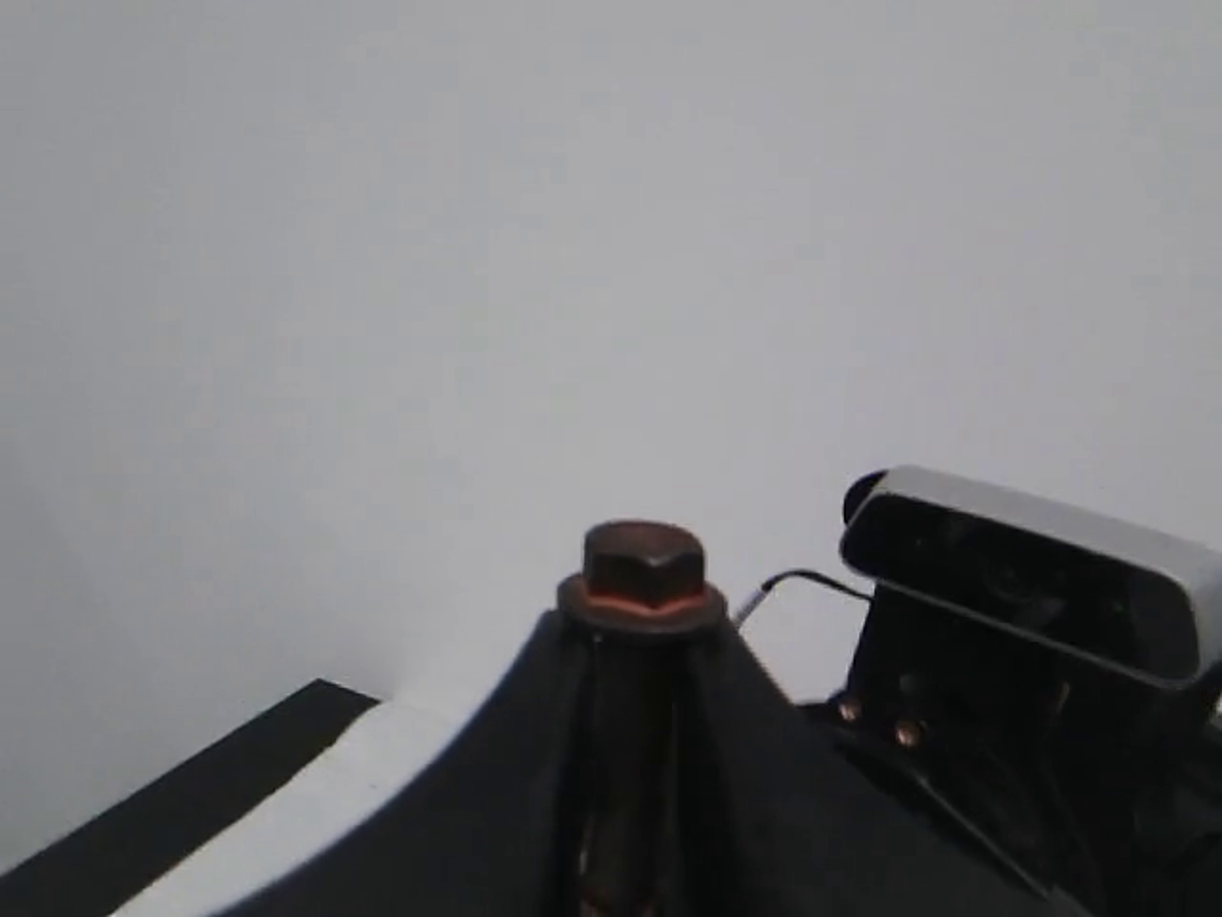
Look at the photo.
Question: Please work out how wide the rusty bolt @ (x=646, y=564) is. Tell me briefly.
Answer: Best guess: 1.4 cm.

